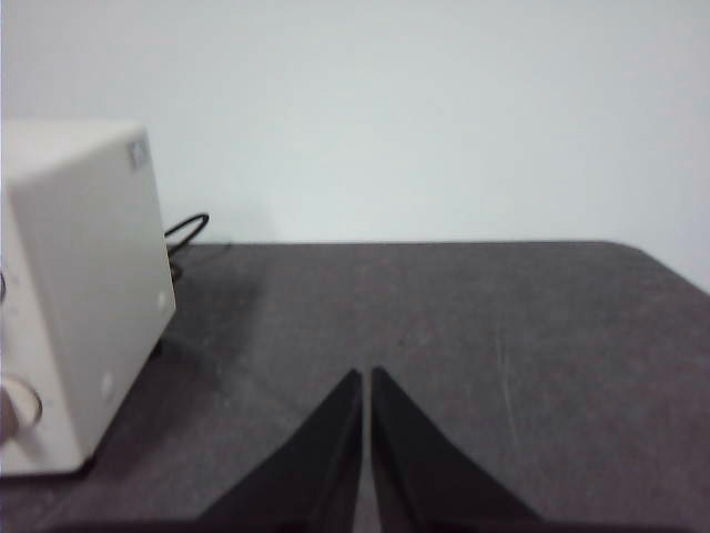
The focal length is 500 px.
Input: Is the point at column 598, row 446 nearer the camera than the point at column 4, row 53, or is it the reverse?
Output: The nearer one is the point at column 598, row 446.
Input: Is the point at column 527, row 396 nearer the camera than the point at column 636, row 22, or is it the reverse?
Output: The nearer one is the point at column 527, row 396.
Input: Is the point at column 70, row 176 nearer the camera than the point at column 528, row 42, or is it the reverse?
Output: The nearer one is the point at column 70, row 176.
